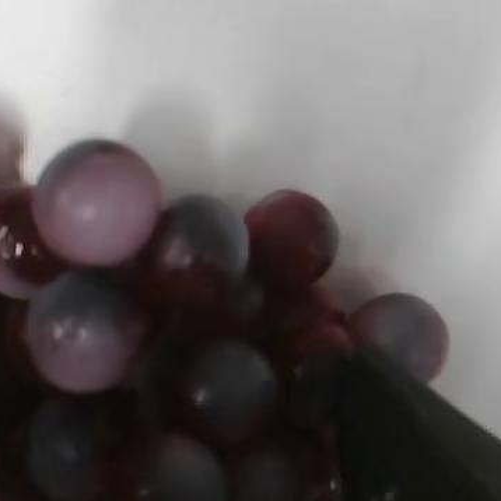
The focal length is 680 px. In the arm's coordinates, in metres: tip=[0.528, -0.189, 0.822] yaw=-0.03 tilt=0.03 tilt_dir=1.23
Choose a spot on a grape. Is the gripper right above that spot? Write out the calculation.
Grape: at (86, 336)
Spot straight below the gripper: (168, 409)
Error right in the image ~ -0.012 m
Error up in the image ~ 0.025 m
Image right, in the arm's axes = (cos(yaw), sin(yaw)) = (cos(-0.03), sin(-0.03)) = (1.000, -0.030)
Image up, in the arm's axes = (-sin(yaw), cos(yaw)) = (0.030, 1.000)
Move = error right * image right + error up * image up = -0.012 * (1.000, -0.030) + 0.025 * (0.030, 1.000) = (-0.011, 0.025) m
New position = tip + move = (0.528, -0.189) + (-0.011, 0.025) = (0.517, -0.164) m
Distance to move = sqrt((-0.011)**2 + 0.025**2) = 0.027 m
Lined up (within 0.02 m)? 0.027 >= 0.02, so no
